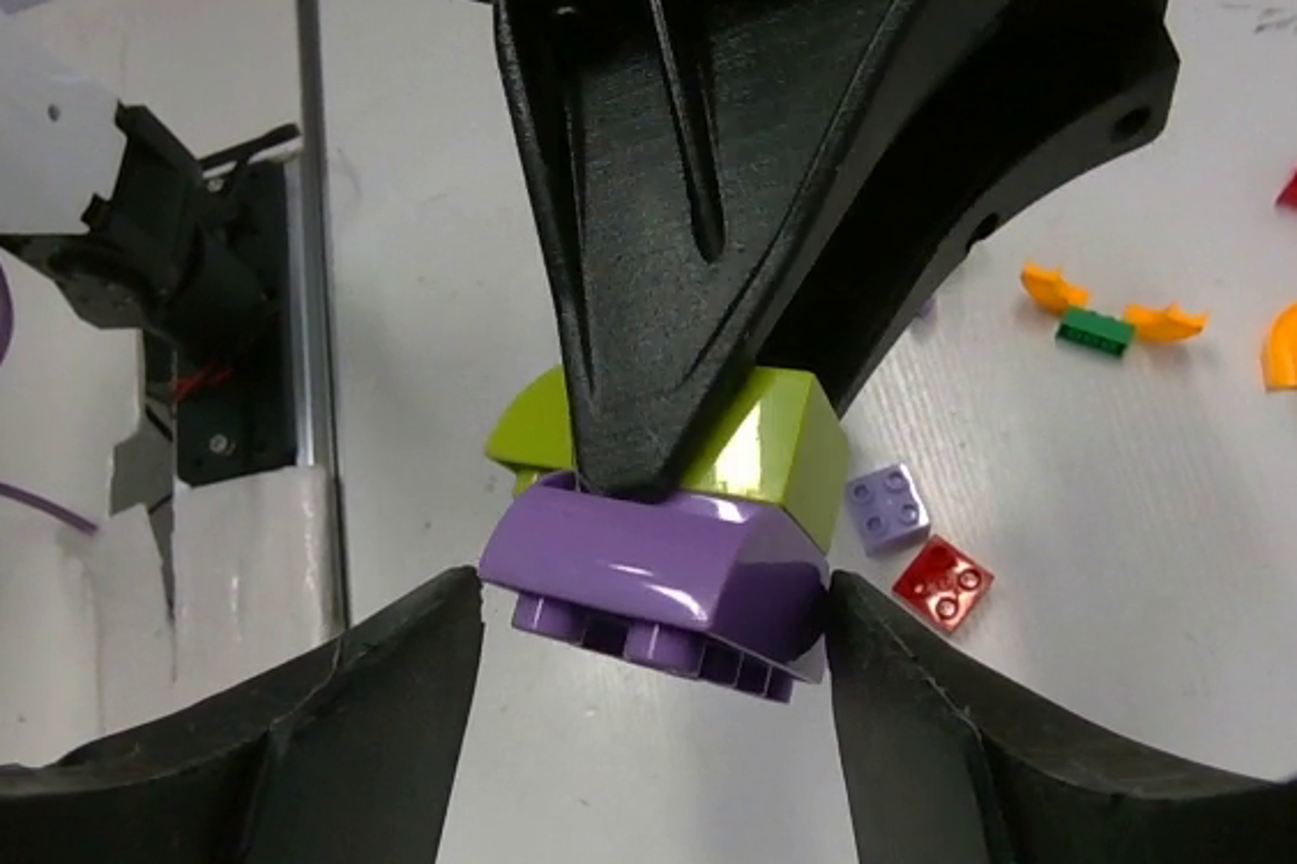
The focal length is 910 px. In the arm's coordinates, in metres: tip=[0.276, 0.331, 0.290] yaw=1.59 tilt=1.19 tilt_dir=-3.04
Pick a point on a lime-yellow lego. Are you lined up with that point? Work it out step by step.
Lime-yellow lego: at (772, 450)
Spot straight below the gripper: (649, 591)
Gap right in the image ~ 0.023 m
Gap up in the image ~ 0.013 m
Image right, in the arm's axes = (cos(yaw), sin(yaw)) = (cos(1.59), sin(1.59)) = (-0.019, 1.000)
Image up, in the arm's axes = (-sin(yaw), cos(yaw)) = (-1.000, -0.019)
Move = gap right * image right + gap up * image up = 0.023 * (-0.019, 1.000) + 0.013 * (-1.000, -0.019) = (-0.013, 0.023) m
New position = tip + move = (0.276, 0.331) + (-0.013, 0.023) = (0.263, 0.354) m
Length of the move = sqrt((-0.013)**2 + 0.023**2) = 0.026 m
Lined up (within 0.02 m)? 0.026 >= 0.02, so no
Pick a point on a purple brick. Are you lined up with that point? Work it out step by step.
Purple brick: at (885, 505)
Spot straight below the gripper: (649, 591)
Gap right in the image ~ 0.043 m
Gap up in the image ~ 0.084 m
Image right, in the arm's axes = (cos(yaw), sin(yaw)) = (cos(1.59), sin(1.59)) = (-0.019, 1.000)
Image up, in the arm's axes = (-sin(yaw), cos(yaw)) = (-1.000, -0.019)
Move = gap right * image right + gap up * image up = 0.043 * (-0.019, 1.000) + 0.084 * (-1.000, -0.019) = (-0.085, 0.041) m
New position = tip + move = (0.276, 0.331) + (-0.085, 0.041) = (0.191, 0.372) m
Length of the move = sqrt((-0.085)**2 + 0.041**2) = 0.094 m
Lined up (within 0.02 m)? 0.094 >= 0.02, so no
